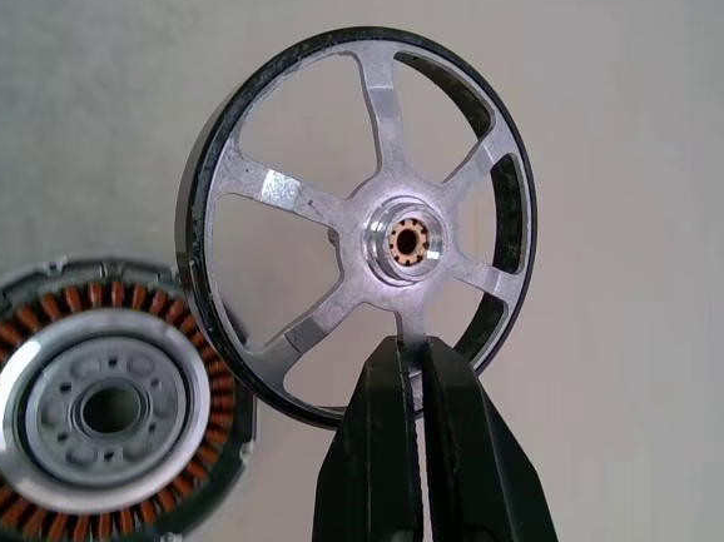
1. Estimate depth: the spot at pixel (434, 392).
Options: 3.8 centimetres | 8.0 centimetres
8.0 centimetres
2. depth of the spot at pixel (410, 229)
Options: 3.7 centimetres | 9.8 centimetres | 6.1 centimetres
9.8 centimetres
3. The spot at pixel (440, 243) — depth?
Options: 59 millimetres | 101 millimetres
101 millimetres
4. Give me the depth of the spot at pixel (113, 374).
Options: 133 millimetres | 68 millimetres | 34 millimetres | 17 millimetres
133 millimetres
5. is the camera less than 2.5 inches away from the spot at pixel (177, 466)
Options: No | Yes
No
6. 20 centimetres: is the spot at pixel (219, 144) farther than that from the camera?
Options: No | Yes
No
